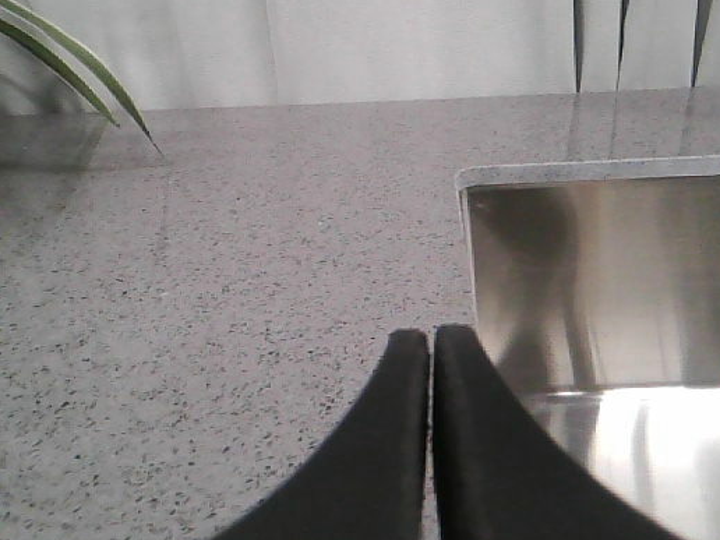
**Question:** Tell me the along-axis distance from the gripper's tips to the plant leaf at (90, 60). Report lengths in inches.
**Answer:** Roughly 13.8in.

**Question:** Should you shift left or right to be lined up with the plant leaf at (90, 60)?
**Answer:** That's left.

